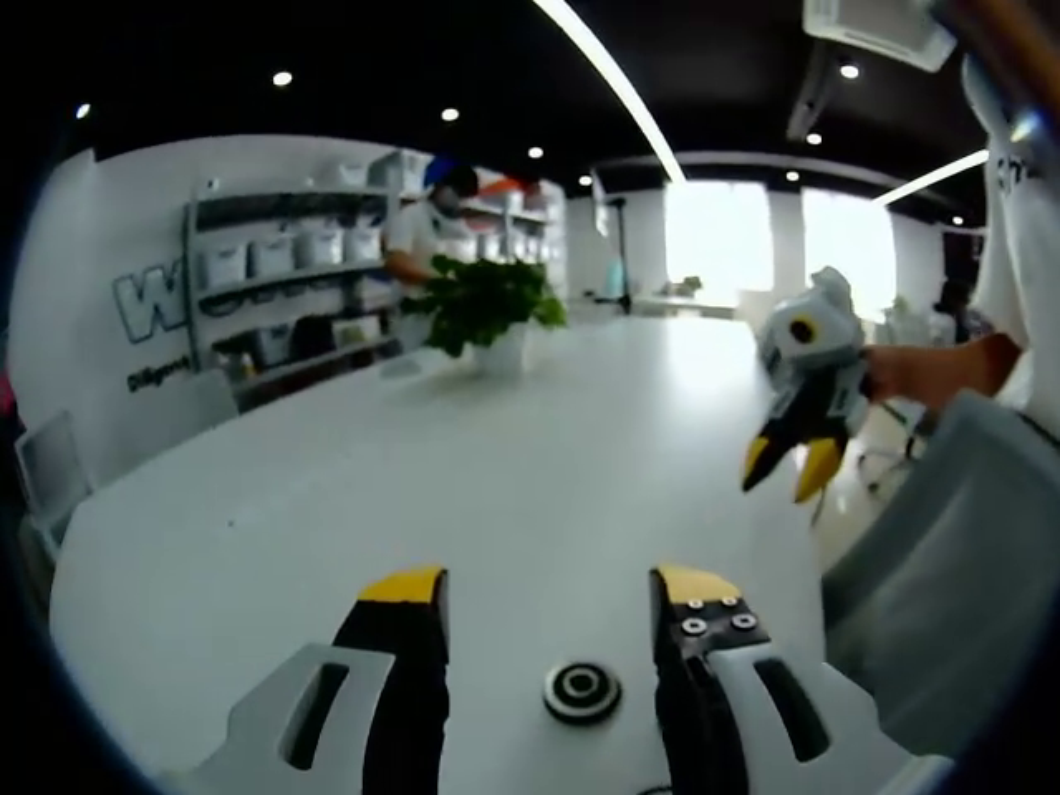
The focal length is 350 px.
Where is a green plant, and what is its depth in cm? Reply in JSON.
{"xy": [476, 298], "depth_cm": 71.0}
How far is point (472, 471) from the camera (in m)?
0.42
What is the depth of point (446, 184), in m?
1.37
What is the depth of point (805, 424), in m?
0.23
